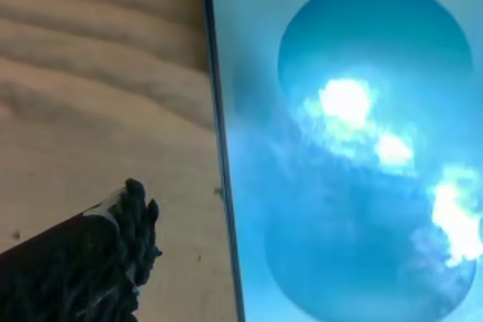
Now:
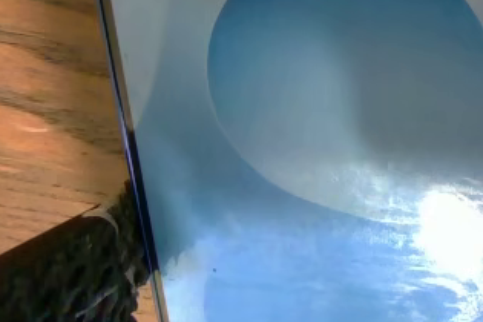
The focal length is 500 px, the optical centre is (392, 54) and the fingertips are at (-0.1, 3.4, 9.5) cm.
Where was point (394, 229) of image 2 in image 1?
[405, 182]
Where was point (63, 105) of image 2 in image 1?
[171, 91]
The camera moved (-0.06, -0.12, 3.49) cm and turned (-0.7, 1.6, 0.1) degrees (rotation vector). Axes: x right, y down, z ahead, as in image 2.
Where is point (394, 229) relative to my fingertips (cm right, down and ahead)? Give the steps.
Same point in image 1: (405, 182)
Lens distortion: small
Without the rotation = (405, 182) rotated by (0.7, -1.6, -0.1) degrees = (391, 175)
Disparity in y = 175 - 229 = -54 px
Pixels from centre = 175 - 54 = 121 px
Depth = (focal length · move down - pixels from centre · move ahead) / disparity = (500 · (-0.12) - 121 · 3.49) / (-54) = (-60 - 422.29) / (-54) = -482.29 / (-54) = 8.9 cm
Right of the camera = (x - centre x) · depth / focal length = (394 - 392) · 8.9 / 500 = 0.0 cm
Down from the camera = (y - centre y) · depth / focal length = (229 - 54) · 8.9 / 500 = 3.1 cm
Offset = (right, down, depth) - fingertips = (0.0, 3.1, 8.9) - (-0.1, 3.4, 9.5) = (0.1, -0.3, -0.6) cm
Would closing now pinch that exact spot? yes
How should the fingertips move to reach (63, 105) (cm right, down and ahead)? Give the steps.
Same point in image 1: (171, 91)
Lens distortion: small
Without the rotation = (171, 91) rotated by (0.7, -1.6, -0.1) degrees = (154, 86)
Disparity in x = 154 - 63 = 91 px
Pixels from centre = 154 - 392 = -238 px
Depth = (focal length · move right - pixels from centre · move ahead) / disparity = (500 · (-0.06) - (-238) · 3.49) / 91 = (-30 - (-830.62)) / 91 = 800.62 / 91 = 8.8 cm
Right of the camera = (x - centre x) · depth / focal length = (63 - 392) · 8.8 / 500 = -5.8 cm
Down from the camera = (y - centre y) · depth / focal length = (105 - 54) · 8.8 / 500 = 0.9 cm
Offset = (right, down, depth) - fingertips = (-5.8, 0.9, 8.8) - (-0.1, 3.4, 9.5) = (-5.7, -2.5, -0.7) cm
Would closing now pinch that exact spot? no
